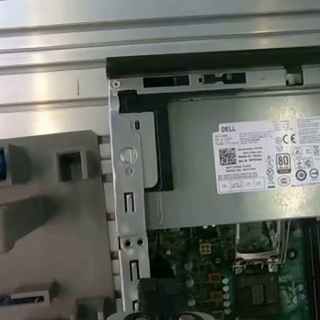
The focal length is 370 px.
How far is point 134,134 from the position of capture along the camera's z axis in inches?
8.13

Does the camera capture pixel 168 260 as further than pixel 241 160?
Yes

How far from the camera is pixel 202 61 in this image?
8.36 inches

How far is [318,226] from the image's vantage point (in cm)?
36.8

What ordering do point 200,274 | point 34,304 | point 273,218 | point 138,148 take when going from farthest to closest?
1. point 200,274
2. point 34,304
3. point 273,218
4. point 138,148

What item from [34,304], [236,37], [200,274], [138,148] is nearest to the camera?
[138,148]

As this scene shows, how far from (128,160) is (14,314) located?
24.9 centimetres

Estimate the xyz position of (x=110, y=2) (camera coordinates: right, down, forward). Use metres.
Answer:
(-0.052, -0.166, 0.380)

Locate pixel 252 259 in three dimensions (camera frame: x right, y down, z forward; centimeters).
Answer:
(8.9, 9.7, 36.3)

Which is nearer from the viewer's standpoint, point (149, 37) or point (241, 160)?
point (241, 160)

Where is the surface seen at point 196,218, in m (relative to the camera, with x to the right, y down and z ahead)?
(0.021, 0.035, 0.222)

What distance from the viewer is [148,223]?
21.8 cm

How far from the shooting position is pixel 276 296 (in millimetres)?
368

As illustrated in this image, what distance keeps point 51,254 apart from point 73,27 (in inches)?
9.24

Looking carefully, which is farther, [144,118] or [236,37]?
[236,37]

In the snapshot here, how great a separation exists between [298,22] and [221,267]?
27.0 cm

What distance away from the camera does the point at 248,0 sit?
0.394m

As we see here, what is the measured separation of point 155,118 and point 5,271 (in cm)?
25.1

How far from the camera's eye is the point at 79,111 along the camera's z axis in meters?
0.374

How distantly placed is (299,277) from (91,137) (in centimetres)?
25.0

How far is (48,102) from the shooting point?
0.371 m

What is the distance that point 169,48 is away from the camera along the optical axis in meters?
0.385

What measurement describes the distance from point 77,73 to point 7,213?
19.1 cm
